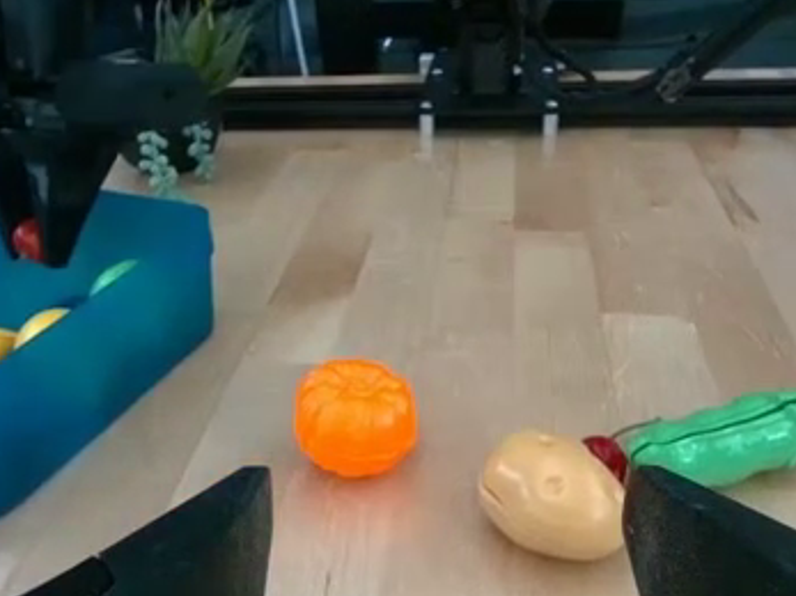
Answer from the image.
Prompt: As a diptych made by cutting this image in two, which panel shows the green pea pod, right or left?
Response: Right.

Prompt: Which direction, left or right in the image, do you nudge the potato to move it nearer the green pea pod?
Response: Right.

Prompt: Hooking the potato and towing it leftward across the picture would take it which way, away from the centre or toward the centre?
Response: Toward the centre.

